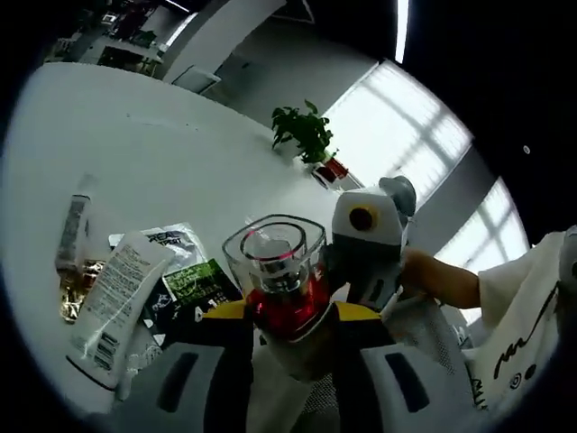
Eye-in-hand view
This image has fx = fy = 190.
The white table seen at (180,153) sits 33 centimetres from the camera.
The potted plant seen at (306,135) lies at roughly 90 centimetres from the camera.
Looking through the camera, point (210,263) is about 21 centimetres away.
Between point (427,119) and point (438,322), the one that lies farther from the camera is point (427,119).
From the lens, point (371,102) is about 206 centimetres away.
